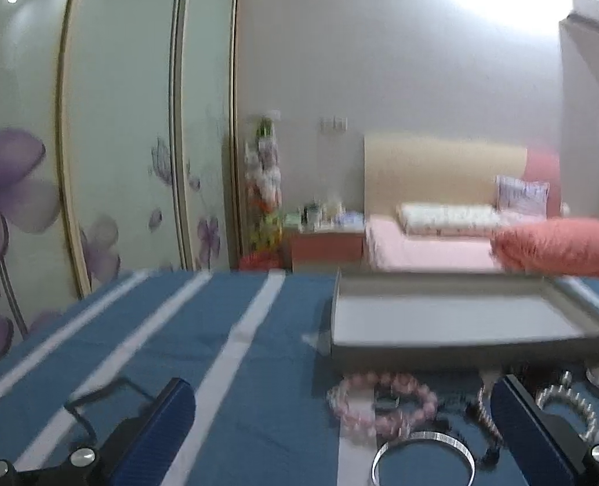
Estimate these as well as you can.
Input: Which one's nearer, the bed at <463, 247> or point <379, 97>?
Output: bed at <463, 247>
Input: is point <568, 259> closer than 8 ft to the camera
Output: yep
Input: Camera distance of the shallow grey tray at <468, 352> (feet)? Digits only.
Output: 0.9
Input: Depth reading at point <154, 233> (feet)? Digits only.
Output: 4.7
